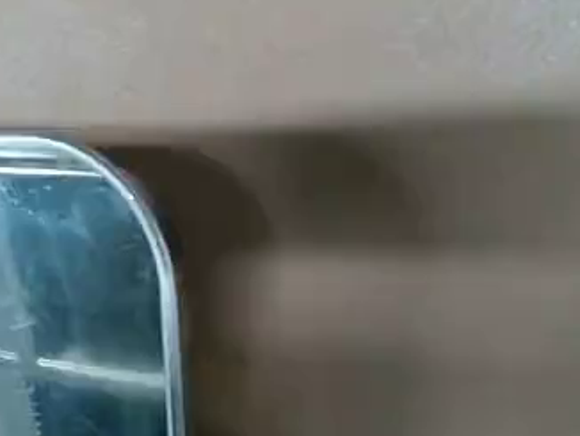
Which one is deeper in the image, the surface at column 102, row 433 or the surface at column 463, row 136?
The surface at column 102, row 433
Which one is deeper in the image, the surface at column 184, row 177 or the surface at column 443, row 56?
The surface at column 184, row 177
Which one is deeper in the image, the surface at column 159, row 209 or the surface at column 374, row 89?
The surface at column 159, row 209
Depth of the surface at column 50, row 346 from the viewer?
18.1 cm
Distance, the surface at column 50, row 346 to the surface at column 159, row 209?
4.9 cm
